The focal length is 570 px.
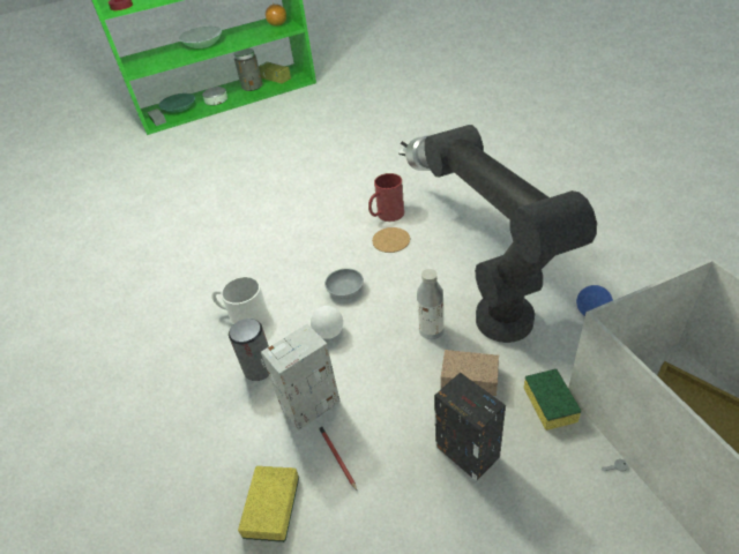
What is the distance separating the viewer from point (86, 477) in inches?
40.53

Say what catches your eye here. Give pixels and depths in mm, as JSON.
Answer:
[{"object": "sponge", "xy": [552, 399], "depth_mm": 1008}, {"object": "mug", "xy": [241, 293], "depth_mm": 1285}, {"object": "ball", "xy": [592, 298], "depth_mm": 1137}, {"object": "bottle", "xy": [430, 306], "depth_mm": 1116}]

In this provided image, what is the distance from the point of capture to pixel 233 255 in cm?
144.8

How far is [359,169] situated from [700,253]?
0.912 metres

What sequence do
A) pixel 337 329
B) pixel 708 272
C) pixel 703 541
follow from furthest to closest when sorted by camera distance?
pixel 337 329
pixel 708 272
pixel 703 541

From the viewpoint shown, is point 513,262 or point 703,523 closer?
point 703,523

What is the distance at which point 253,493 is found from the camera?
3.093 ft

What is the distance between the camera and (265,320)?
1264 millimetres

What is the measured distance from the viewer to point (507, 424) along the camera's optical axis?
1.023 m

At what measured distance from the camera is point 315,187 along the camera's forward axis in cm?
163.7

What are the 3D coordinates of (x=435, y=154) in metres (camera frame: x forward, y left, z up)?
(1.196, -0.139, 0.258)

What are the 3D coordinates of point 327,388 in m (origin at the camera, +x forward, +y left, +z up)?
(1.043, 0.077, -0.204)

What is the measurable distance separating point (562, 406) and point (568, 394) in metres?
0.030

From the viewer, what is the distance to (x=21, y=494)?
1017 mm

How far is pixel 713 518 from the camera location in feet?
2.605

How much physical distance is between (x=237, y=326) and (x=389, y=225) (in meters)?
0.537

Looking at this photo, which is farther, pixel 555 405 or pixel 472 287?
pixel 472 287

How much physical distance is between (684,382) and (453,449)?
0.420 meters
